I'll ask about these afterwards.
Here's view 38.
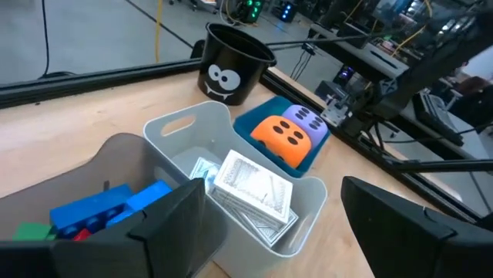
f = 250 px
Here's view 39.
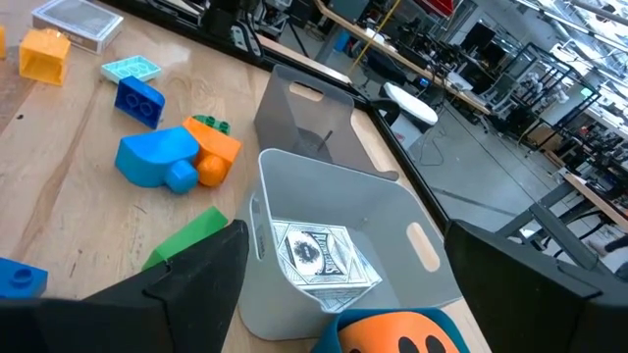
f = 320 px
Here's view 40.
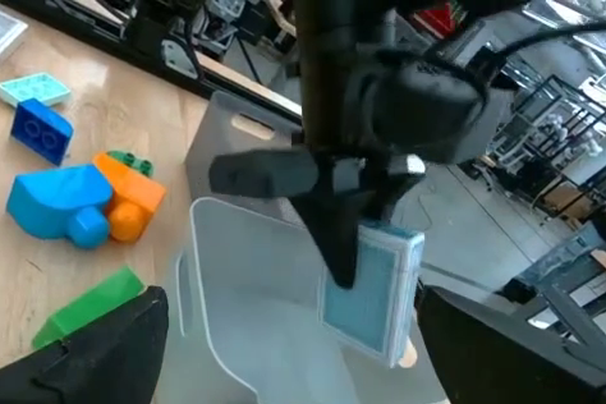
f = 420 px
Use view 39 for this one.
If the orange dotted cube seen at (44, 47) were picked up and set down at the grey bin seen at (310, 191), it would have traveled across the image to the right.
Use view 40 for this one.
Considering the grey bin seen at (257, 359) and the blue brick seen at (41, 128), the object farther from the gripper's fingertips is the blue brick.
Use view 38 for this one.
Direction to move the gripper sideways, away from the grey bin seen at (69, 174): right.
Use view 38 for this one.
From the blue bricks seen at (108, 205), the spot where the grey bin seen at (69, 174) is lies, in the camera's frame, 3cm left, 3cm up and 1cm back.
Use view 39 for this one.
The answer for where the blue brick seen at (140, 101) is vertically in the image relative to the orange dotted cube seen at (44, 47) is down.
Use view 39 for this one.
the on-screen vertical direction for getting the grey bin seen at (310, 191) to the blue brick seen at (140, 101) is up
